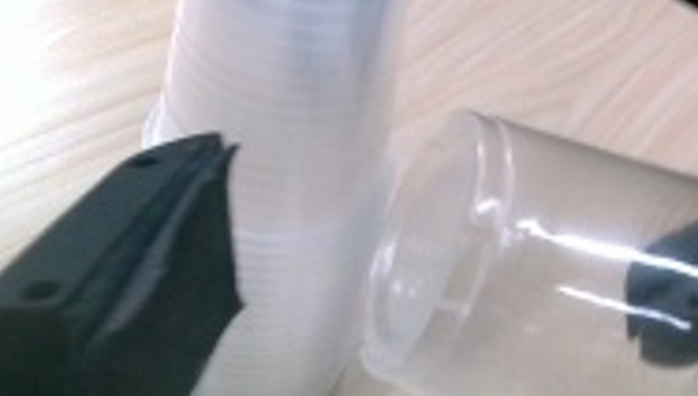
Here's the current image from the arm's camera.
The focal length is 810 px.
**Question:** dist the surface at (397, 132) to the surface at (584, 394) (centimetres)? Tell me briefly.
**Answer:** Going straight from the surface at (397, 132) to the surface at (584, 394) covers 25.5 cm.

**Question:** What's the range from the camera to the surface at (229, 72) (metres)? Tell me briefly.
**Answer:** The distance between the lens and the surface at (229, 72) is 0.190 m.

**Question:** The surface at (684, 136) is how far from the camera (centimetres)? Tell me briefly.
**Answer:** The camera sees the surface at (684, 136) at a depth of 44.2 cm.

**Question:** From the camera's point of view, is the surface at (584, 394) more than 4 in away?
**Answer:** Yep.

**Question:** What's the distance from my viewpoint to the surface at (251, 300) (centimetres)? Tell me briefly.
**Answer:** The surface at (251, 300) has a depth from the camera of 23.2 cm.

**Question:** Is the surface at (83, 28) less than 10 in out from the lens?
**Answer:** Nope.

